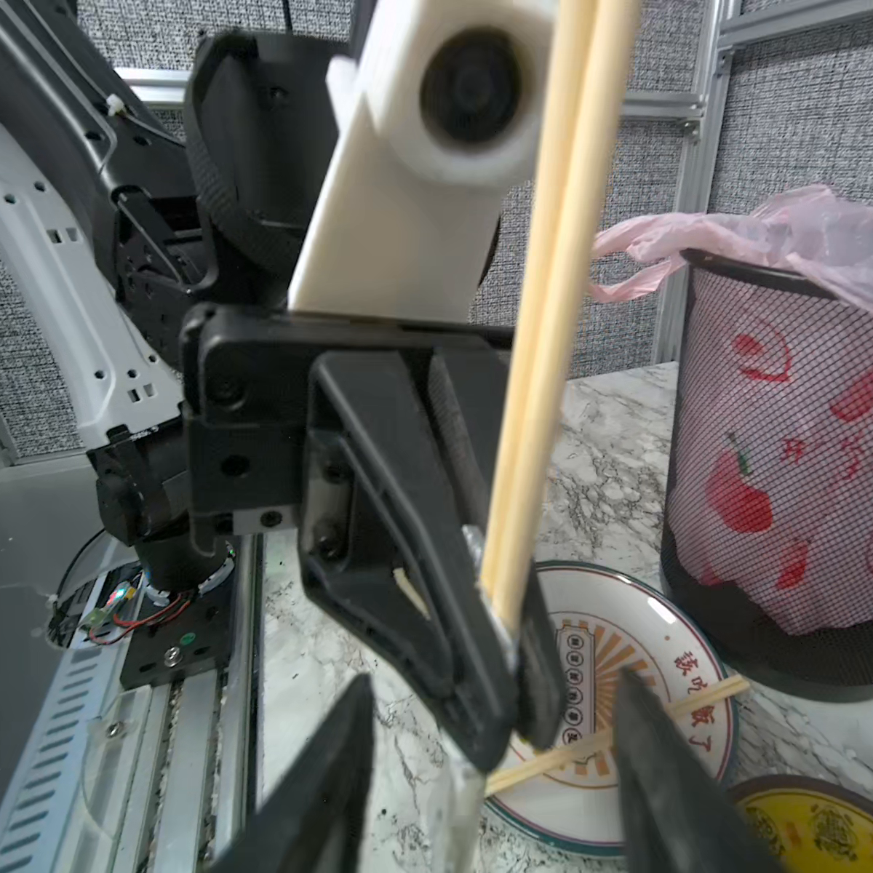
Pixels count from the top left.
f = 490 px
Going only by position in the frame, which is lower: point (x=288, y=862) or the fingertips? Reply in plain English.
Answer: Point (x=288, y=862) is lower in the frame.
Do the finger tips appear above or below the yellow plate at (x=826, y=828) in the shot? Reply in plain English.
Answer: The finger tips appear above the yellow plate at (x=826, y=828) in the shot.
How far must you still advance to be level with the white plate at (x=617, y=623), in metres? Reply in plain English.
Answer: The axial distance from the jaws to the white plate at (x=617, y=623) is 0.221 metres.
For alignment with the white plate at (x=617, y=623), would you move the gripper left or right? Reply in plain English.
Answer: In the photo, the white plate at (x=617, y=623) is found to the right of the gripper.
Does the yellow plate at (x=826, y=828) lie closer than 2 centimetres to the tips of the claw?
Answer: No
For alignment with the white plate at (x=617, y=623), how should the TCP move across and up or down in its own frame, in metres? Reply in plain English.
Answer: To center the white plate at (x=617, y=623) on the tool axis, the gripper moves 0.095 metres right and 0.219 metres down.
